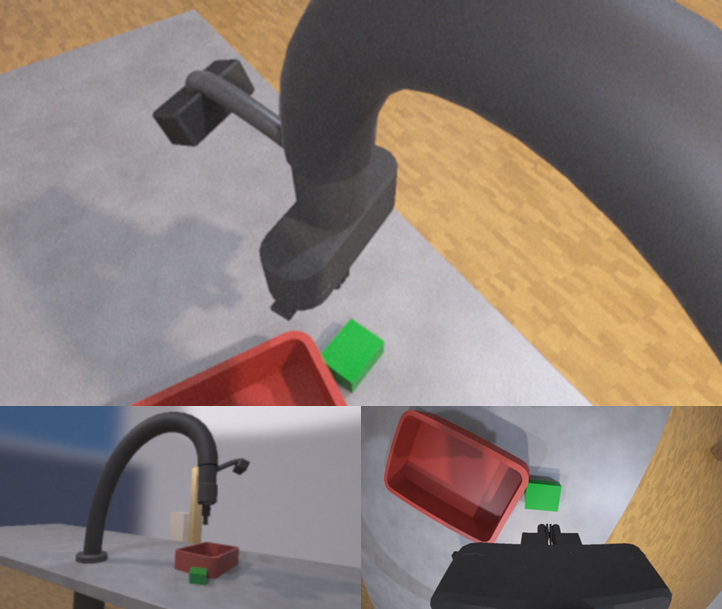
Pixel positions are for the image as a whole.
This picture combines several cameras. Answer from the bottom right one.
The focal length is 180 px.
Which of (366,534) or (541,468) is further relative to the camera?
(366,534)

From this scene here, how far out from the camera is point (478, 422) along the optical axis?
0.783 feet

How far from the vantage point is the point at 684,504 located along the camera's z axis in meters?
1.276

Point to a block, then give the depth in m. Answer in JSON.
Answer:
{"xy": [542, 495], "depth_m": 0.261}

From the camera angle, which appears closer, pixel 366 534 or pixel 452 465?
pixel 452 465

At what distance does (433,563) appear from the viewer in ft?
1.090

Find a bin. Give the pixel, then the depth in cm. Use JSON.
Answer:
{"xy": [454, 476], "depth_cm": 26.4}

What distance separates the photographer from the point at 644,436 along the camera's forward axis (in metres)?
0.255

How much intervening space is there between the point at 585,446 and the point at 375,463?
0.402 metres

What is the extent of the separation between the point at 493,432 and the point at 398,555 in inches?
14.37

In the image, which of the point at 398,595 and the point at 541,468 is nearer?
the point at 541,468

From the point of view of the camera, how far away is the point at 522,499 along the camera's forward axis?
0.288 m

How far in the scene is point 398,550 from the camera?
0.319 m

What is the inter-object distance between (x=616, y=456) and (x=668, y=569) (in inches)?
78.59

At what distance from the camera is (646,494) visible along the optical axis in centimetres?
122.3

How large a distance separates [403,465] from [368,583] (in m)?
0.512

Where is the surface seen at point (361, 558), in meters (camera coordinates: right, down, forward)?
(-0.542, 0.152, 0.330)

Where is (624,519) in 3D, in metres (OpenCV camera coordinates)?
(0.648, 0.090, 1.292)

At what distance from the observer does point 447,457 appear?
0.252 metres
